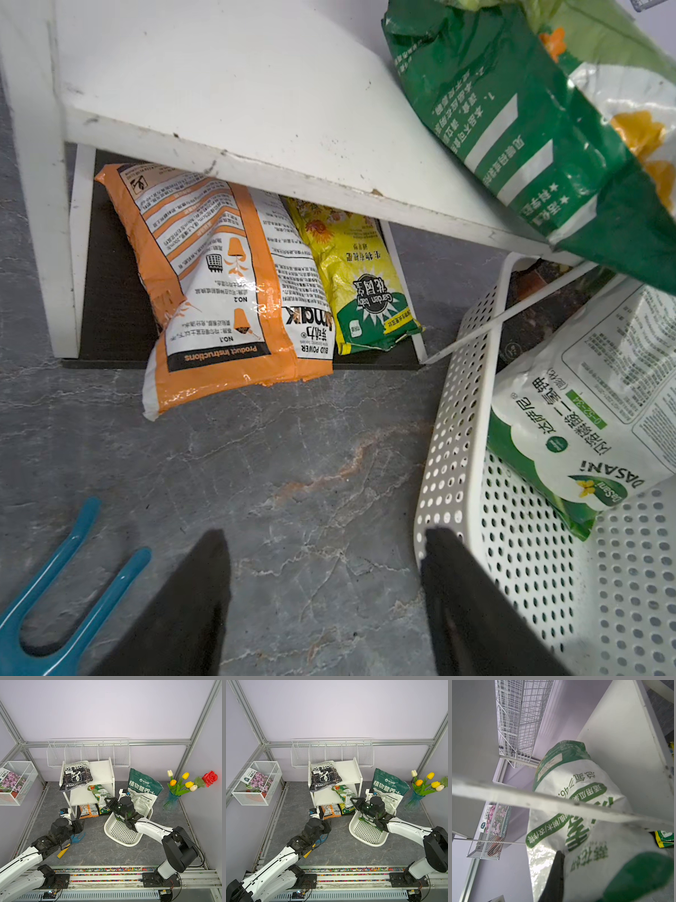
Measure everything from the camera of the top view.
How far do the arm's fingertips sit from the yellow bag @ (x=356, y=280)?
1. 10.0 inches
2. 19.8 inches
1
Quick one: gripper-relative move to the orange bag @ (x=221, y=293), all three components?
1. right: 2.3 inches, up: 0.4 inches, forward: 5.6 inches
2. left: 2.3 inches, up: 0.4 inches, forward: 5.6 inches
2
